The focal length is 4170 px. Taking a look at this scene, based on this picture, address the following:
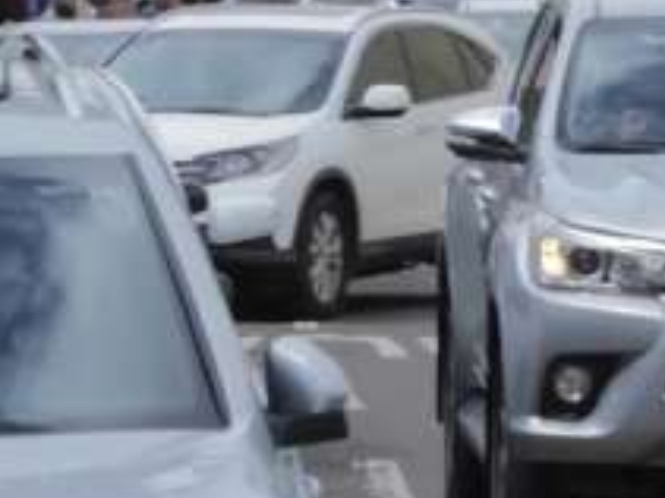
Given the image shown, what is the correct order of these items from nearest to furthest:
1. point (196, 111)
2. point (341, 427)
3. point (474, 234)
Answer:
point (341, 427) < point (474, 234) < point (196, 111)

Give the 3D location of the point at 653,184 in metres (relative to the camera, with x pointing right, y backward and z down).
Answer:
(0.98, -12.76, -0.20)

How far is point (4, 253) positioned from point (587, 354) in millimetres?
4776

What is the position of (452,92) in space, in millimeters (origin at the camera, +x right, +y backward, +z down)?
(727, -25342, -947)

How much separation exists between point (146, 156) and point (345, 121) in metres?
15.6

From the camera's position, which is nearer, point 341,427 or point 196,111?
point 341,427

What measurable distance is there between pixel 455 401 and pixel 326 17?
1034cm

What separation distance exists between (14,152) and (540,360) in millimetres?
4600

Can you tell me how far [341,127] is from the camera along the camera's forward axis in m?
23.6

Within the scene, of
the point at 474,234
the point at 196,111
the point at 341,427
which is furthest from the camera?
the point at 196,111

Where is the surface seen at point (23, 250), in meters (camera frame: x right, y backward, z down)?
(-0.57, -7.77, 0.00)

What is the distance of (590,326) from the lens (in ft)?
40.4

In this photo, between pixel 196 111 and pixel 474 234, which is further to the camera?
pixel 196 111

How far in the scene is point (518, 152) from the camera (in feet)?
44.5

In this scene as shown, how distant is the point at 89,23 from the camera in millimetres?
26399

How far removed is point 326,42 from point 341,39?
3.7 inches

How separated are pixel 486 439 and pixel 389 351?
25.2 ft

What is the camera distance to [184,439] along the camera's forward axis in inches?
286

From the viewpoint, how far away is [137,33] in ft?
80.8

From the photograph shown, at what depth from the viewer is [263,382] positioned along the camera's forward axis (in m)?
7.94

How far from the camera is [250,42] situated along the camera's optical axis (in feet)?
79.2

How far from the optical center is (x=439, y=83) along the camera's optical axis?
82.8ft
